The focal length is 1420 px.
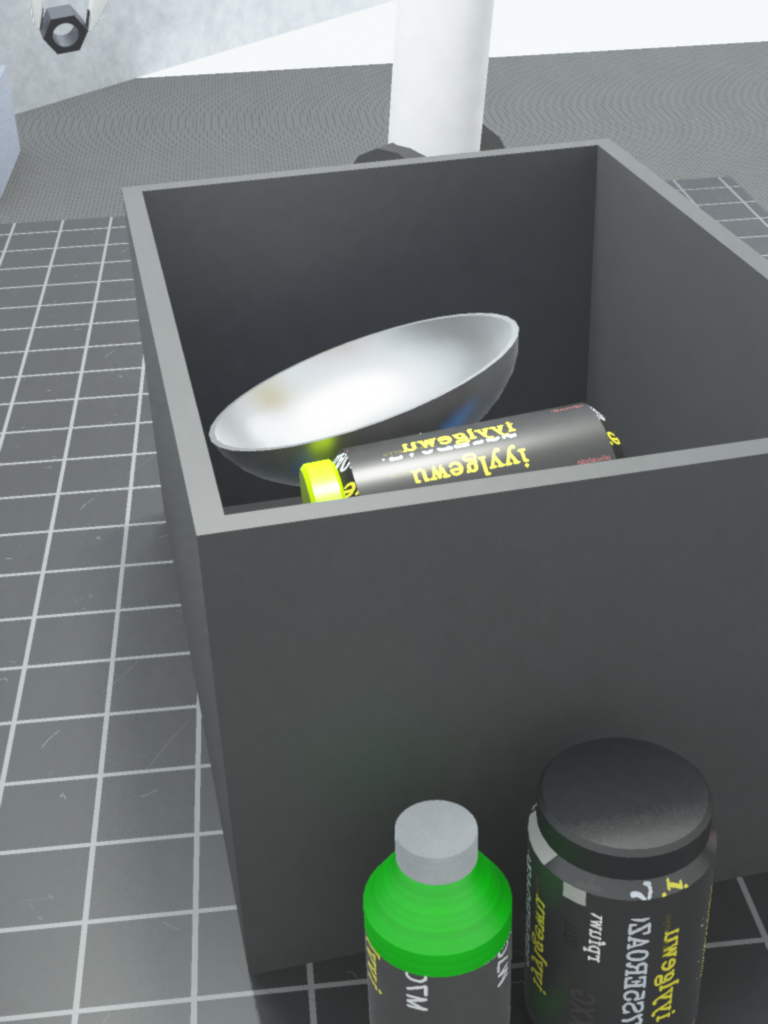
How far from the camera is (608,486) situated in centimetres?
51.8

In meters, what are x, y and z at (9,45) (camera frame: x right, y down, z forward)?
(-1.187, -1.478, 4.486)

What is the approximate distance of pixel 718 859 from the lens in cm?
63.2

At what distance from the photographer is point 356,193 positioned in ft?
2.781

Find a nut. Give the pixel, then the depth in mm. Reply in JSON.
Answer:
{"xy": [69, 39], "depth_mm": 1384}

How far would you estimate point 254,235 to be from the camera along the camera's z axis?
84.6 cm

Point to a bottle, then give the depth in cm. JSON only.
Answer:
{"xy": [438, 925], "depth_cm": 50.7}

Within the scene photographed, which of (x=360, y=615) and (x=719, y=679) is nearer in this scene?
(x=360, y=615)

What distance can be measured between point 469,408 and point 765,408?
0.149 m

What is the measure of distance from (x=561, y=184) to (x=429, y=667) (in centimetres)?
43.3

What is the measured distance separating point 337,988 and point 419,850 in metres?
0.125

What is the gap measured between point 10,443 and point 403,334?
0.373 meters

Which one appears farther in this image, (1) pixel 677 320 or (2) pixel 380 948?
(1) pixel 677 320

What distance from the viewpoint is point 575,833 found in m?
0.504

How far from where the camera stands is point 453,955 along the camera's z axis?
19.99 inches

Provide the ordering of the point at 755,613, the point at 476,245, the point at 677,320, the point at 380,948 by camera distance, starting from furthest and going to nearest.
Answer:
the point at 476,245, the point at 677,320, the point at 755,613, the point at 380,948

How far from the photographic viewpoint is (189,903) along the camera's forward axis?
638 millimetres

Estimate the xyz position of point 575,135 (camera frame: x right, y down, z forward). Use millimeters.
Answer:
(563, -1108, 4166)

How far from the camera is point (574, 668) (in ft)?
1.828
